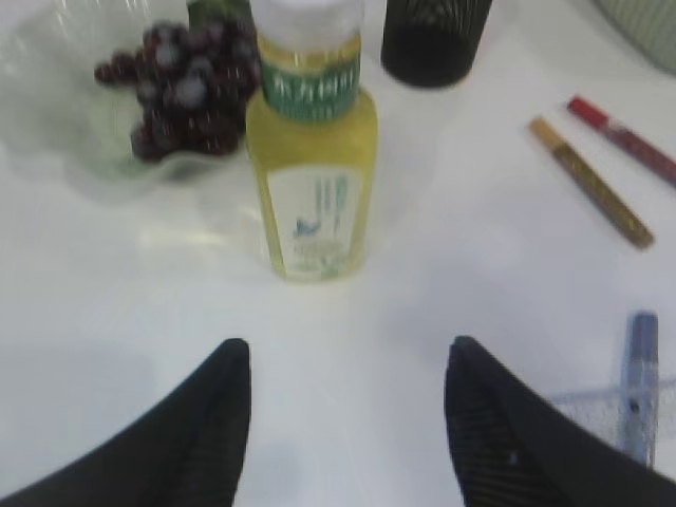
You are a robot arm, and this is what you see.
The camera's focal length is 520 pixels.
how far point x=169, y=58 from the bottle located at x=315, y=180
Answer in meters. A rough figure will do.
About 0.16m

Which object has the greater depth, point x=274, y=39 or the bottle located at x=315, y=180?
The bottle located at x=315, y=180

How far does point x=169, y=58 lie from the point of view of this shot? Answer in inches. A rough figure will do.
About 13in

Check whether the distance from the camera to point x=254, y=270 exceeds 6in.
Yes

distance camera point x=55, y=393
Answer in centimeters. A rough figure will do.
About 29cm

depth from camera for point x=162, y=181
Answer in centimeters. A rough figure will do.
About 37cm

